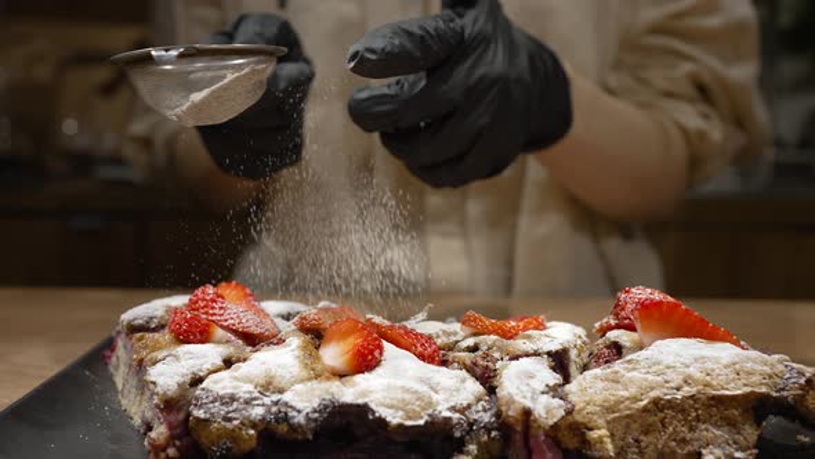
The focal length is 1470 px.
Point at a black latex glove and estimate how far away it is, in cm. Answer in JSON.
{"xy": [272, 111], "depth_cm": 76.3}
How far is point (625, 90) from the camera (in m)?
0.982
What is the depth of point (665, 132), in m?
0.947
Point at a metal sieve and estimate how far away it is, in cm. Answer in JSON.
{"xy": [200, 79], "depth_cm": 70.3}
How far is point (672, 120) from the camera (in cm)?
95.7
